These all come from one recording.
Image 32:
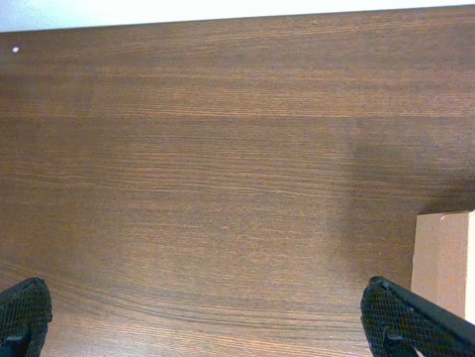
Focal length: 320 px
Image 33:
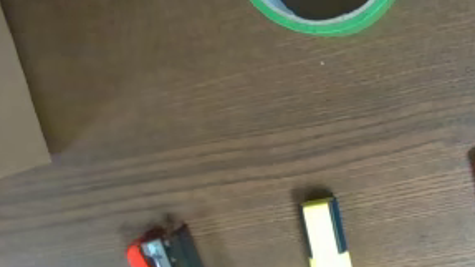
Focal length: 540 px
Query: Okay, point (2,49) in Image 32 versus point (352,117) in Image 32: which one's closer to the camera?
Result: point (352,117) in Image 32
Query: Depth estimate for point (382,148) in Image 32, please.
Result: 41.3 cm
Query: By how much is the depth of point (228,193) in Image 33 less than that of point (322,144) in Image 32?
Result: 6.8 cm
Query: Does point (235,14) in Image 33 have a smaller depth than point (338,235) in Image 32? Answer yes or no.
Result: yes
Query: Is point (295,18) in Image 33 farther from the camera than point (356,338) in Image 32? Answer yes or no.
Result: no
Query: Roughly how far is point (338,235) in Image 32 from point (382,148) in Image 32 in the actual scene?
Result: 12.1 cm
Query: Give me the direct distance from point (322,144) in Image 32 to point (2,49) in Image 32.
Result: 53.0 cm
